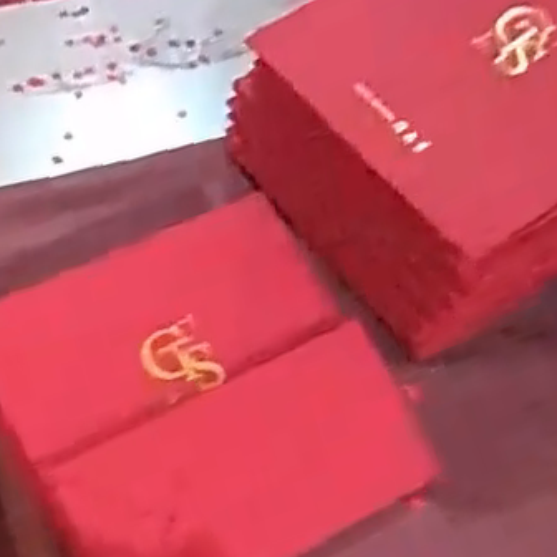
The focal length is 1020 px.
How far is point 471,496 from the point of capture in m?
0.41

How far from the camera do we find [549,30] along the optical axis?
44.3cm

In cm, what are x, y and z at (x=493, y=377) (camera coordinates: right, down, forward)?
(8.9, 4.2, 43.5)

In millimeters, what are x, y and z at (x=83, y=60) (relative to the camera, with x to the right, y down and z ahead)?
(-100, -111, 532)

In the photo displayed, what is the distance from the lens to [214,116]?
0.52m

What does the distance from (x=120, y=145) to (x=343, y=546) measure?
0.23 meters

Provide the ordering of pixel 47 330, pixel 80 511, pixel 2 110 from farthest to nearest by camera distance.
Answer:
pixel 2 110 > pixel 47 330 > pixel 80 511

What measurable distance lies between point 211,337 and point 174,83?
179 mm

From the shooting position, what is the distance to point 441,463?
408mm

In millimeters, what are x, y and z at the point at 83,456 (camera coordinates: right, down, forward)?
(-71, 65, 365)

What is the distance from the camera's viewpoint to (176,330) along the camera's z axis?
40.3cm

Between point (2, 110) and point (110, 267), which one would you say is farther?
point (2, 110)

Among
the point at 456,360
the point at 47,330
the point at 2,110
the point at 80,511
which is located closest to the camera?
the point at 80,511

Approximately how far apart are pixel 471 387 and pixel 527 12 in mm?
156

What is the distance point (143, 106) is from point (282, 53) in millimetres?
102

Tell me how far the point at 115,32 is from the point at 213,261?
7.35 inches

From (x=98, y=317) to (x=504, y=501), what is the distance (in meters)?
0.18

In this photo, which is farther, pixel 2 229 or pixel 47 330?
pixel 2 229

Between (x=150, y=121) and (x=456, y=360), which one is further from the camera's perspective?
(x=150, y=121)

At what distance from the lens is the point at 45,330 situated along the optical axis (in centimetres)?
39.4

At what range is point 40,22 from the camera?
54.9cm

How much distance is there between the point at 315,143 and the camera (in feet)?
1.44

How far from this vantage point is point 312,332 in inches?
16.29
